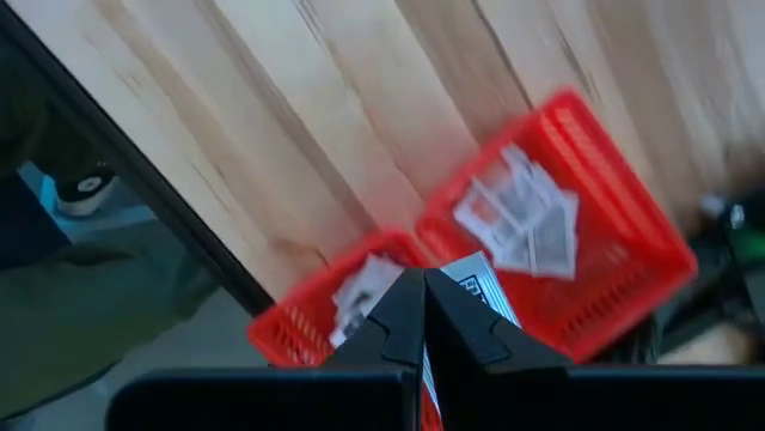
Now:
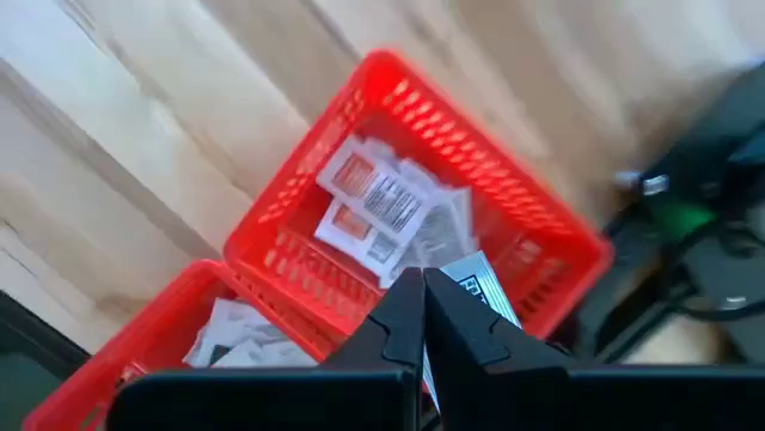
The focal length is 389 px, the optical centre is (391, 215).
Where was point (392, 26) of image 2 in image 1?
[550, 54]
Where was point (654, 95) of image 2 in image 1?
[751, 138]
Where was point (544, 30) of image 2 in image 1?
[673, 73]
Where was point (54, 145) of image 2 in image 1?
[266, 115]
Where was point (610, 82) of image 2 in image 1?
[716, 123]
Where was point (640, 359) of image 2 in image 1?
[683, 353]
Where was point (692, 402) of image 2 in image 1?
on the gripper
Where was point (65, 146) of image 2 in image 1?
[274, 117]
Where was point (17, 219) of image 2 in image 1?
[227, 170]
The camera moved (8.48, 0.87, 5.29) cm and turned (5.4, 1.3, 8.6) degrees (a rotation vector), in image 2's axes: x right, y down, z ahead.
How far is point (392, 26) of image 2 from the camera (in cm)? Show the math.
In image 1: (550, 54)
Lens distortion: small
With the camera's turn undone = (550, 54) rotated by (-5.4, -1.3, -8.6) degrees = (512, 76)
Shift in x = 512 - 392 = 120 px
Pixels from centre = 512 - 391 = 121 px
Depth = (focal length * move right - pixels from centre * move ahead) / shift = (389 * 8.48 - 121 * 5.29) / 120 = (3298.72 - 640.09) / 120 = 2658.63 / 120 = 22.2 cm
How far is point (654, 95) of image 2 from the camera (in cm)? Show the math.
In image 1: (751, 138)
Lens distortion: small
With the camera's turn undone = (751, 138) rotated by (-5.4, -1.3, -8.6) degrees = (716, 127)
Shift in x = 716 - 654 = 62 px
Pixels from centre = 716 - 391 = 325 px
Depth = (focal length * move right - pixels from centre * move ahead) / shift = (389 * 8.48 - 325 * 5.29) / 62 = (3298.72 - 1719.25) / 62 = 1579.47 / 62 = 25.5 cm
